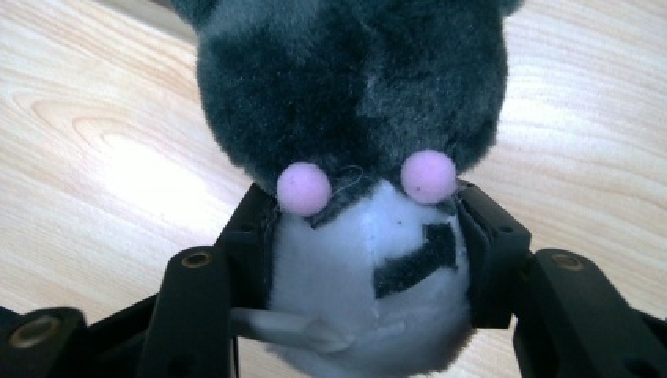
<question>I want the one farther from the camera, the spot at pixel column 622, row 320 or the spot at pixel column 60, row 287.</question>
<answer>The spot at pixel column 60, row 287</answer>
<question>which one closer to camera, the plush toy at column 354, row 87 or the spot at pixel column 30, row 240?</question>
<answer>The plush toy at column 354, row 87</answer>
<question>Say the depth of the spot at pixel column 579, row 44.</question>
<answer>20.8 centimetres</answer>
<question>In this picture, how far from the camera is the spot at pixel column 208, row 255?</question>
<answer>7.1 centimetres</answer>
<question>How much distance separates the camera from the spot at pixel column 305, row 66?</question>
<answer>6.5 centimetres</answer>
